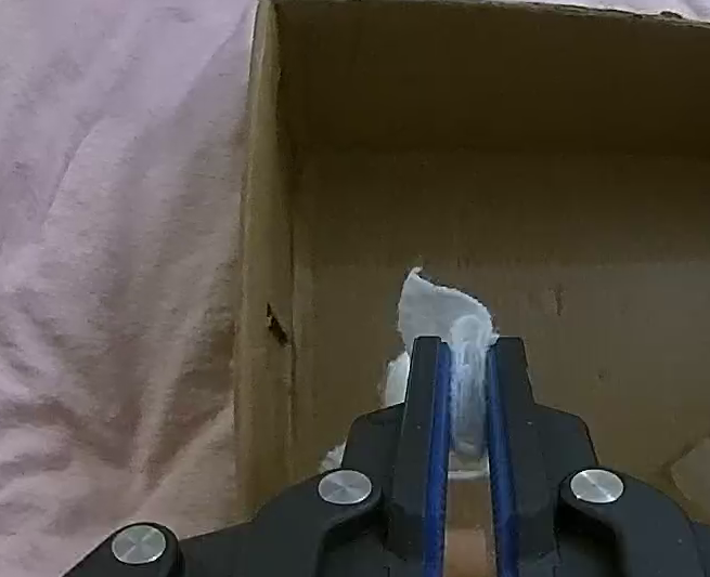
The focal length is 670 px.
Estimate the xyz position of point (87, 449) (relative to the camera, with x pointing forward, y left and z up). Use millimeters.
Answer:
(256, 111, -69)

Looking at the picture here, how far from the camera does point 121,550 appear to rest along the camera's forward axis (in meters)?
0.073

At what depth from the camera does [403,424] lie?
9.8cm

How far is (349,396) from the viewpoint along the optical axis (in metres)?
0.250

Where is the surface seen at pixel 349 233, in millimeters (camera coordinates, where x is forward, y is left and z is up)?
(264, 2, 22)

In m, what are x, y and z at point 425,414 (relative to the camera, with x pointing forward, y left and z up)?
(0.098, -0.010, -0.019)

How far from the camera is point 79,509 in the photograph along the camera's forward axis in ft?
0.784

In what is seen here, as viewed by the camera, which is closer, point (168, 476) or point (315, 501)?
point (315, 501)

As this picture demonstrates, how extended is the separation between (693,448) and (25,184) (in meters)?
0.329

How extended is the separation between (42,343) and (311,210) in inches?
5.24

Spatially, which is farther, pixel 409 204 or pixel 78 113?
pixel 78 113

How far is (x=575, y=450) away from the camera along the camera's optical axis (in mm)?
87

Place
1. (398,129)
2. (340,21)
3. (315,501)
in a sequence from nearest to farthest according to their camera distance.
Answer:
(315,501) → (340,21) → (398,129)

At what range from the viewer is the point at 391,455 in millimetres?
91

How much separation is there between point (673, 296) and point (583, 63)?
4.56 inches

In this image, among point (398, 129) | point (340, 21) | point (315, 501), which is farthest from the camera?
point (398, 129)

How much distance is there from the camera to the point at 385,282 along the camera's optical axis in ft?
0.855

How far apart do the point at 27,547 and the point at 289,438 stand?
4.60 inches

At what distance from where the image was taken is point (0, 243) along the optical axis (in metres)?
0.291

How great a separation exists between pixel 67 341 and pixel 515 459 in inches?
9.31

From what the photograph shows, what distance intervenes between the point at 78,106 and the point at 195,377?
0.170 metres

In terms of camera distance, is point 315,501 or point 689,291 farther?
point 689,291

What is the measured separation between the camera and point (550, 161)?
273 mm
